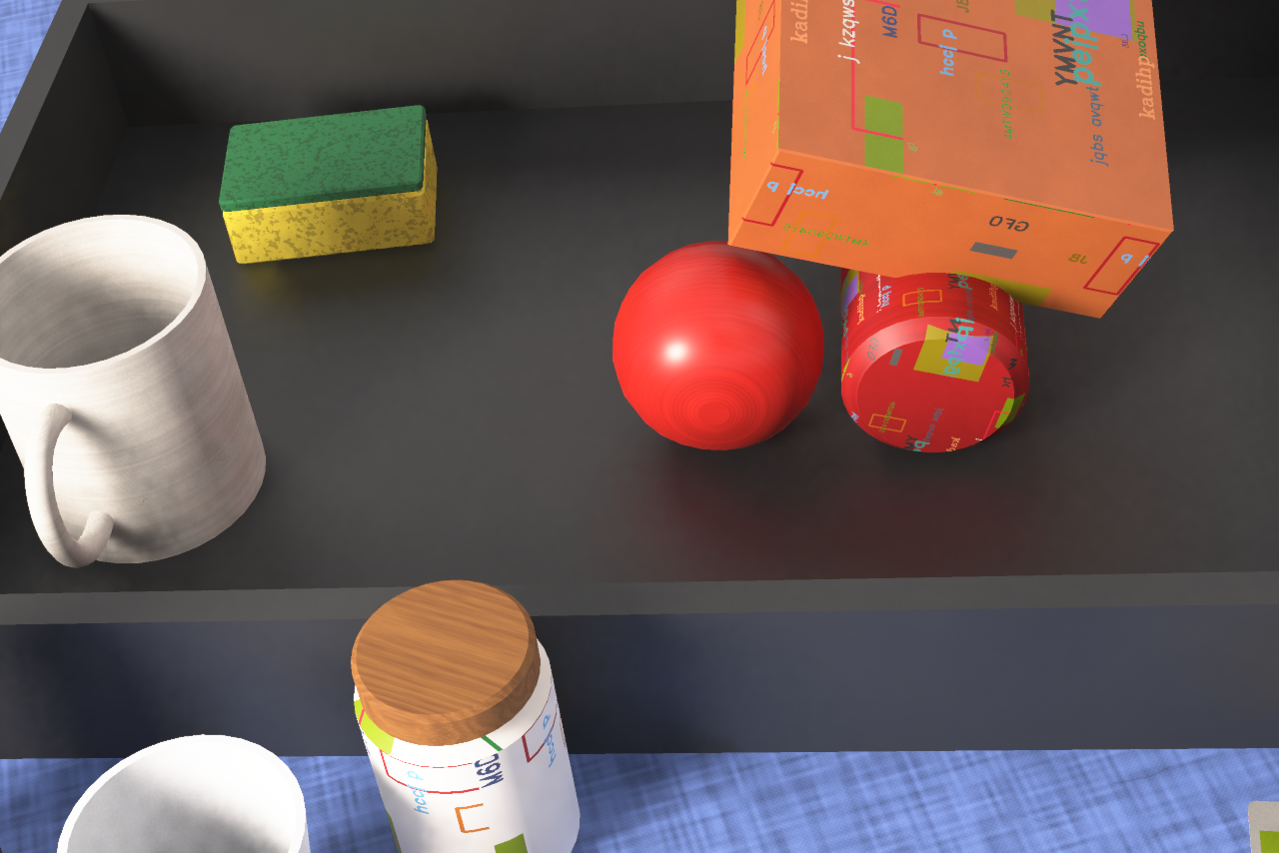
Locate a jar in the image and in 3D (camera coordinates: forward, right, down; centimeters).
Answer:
[464,723], at (64.9, -5.3, 9.0)

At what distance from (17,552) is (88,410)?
100mm

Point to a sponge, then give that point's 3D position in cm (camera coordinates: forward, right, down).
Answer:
(330, 185), at (94.9, -13.7, -10.7)

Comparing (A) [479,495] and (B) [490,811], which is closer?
(B) [490,811]

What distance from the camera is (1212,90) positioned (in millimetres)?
994

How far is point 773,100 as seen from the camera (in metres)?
0.773

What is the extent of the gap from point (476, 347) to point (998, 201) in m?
0.251

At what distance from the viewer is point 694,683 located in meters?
0.727

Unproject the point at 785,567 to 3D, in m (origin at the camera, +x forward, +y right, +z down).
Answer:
(0.808, 0.055, 0.053)

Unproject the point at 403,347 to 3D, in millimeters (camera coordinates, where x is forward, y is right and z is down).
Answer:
(922, -102, -34)

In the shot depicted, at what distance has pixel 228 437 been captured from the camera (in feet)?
2.742

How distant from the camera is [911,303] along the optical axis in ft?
2.633

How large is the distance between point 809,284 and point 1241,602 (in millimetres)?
295

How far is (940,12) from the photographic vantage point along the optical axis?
0.807 m

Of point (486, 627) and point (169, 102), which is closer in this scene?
point (486, 627)

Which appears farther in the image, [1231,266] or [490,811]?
[1231,266]

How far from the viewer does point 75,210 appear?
0.990 m

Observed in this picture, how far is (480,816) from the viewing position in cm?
67.8

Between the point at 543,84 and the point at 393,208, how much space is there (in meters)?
0.119
